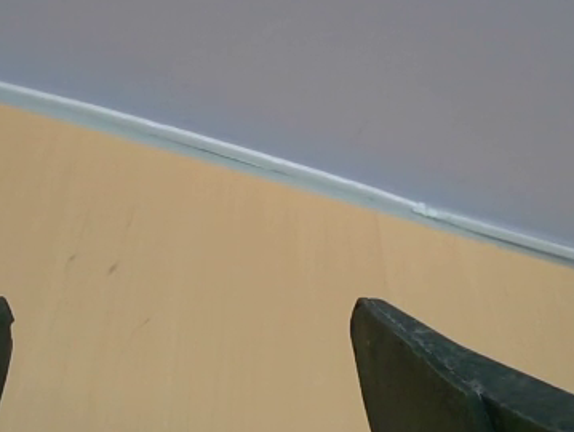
[INFO] closer to viewer the point at (406, 357) vs the point at (522, 327): point at (406, 357)
[INFO] farther from viewpoint the point at (470, 268) vs the point at (139, 252): point at (470, 268)
[INFO] the point at (239, 119) camera range (mm): 624
